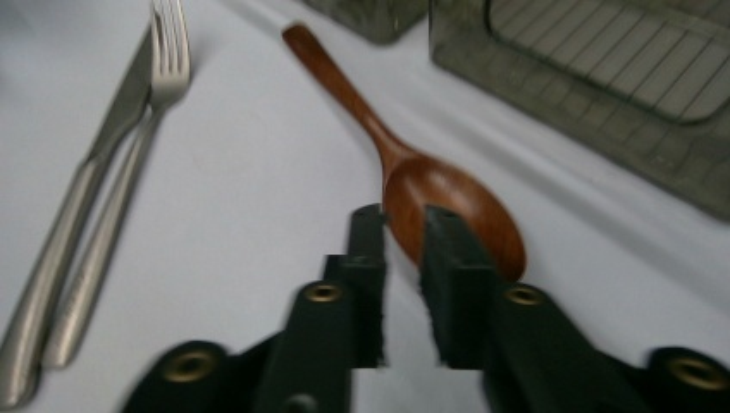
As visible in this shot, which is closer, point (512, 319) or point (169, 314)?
point (512, 319)

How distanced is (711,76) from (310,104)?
183 millimetres

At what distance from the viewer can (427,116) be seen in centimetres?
17.6

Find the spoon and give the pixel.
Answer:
(448, 202)

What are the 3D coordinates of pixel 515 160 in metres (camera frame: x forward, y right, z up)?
(0.158, 0.064, 0.019)

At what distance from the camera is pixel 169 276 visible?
0.16 meters

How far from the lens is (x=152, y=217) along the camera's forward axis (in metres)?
0.17

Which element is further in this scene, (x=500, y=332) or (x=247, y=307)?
(x=247, y=307)

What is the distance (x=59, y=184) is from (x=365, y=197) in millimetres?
161

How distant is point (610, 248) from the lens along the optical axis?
13.6 centimetres

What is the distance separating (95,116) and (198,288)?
0.444ft

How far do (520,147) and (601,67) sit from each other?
0.198 feet

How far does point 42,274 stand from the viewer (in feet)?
0.53

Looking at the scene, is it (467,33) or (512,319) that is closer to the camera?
(512,319)

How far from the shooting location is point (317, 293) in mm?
68

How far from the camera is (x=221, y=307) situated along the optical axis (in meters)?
0.15

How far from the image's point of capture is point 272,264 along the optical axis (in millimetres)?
152

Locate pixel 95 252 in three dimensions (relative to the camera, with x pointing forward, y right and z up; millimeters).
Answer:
(164, -119, -20)
